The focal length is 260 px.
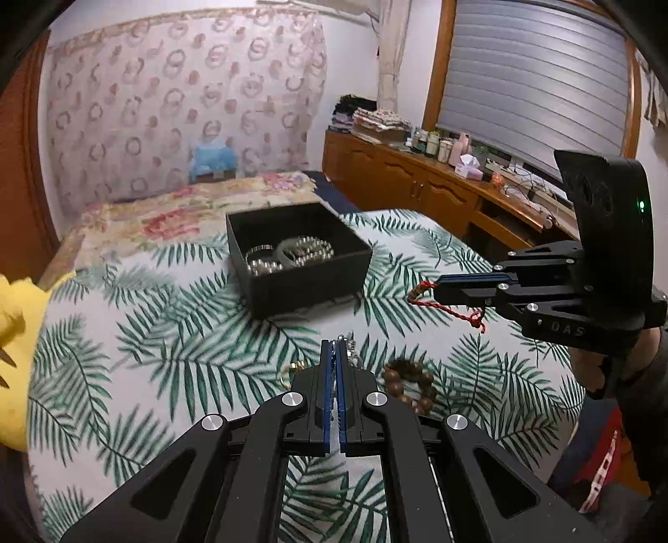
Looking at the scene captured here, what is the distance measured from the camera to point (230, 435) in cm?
6.5

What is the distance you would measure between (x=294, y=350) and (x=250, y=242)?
0.162 m

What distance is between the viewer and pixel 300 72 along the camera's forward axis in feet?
5.023

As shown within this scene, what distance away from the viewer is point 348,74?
1697 mm

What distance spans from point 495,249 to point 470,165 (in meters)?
0.485

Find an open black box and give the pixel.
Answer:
(299, 255)

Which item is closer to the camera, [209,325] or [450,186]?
[209,325]

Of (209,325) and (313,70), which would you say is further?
(313,70)

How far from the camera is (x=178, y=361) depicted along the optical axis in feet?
0.624

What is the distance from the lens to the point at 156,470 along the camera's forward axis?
4.0 cm

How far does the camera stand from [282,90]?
62.14 inches

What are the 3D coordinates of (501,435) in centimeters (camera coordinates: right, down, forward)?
(15.6, 14.0, 17.0)

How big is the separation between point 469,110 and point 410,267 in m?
1.765

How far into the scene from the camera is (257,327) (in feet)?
0.772

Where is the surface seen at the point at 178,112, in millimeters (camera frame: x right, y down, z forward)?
(-1131, -1259, 1304)

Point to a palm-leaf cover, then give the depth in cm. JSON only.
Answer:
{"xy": [138, 334], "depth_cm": 19.8}

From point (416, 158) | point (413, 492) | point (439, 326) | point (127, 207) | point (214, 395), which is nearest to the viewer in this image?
point (413, 492)

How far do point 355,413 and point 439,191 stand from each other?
4.764 feet

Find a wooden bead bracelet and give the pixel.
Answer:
(411, 386)

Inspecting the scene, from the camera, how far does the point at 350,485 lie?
13.9 cm
